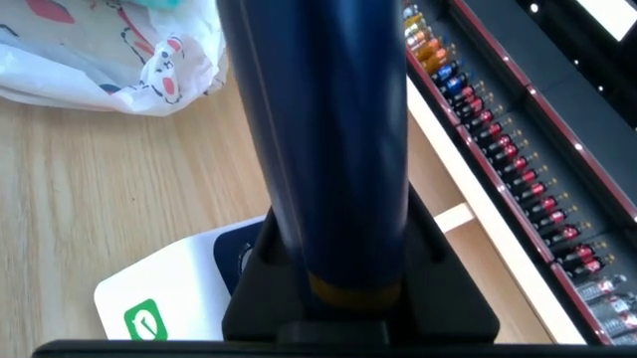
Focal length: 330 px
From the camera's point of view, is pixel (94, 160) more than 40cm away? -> nope
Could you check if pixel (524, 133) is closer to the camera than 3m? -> yep
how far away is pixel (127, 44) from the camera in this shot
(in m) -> about 0.262m
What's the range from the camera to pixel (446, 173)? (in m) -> about 0.379m
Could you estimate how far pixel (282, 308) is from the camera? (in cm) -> about 6.8cm
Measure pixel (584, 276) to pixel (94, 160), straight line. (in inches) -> about 79.5in
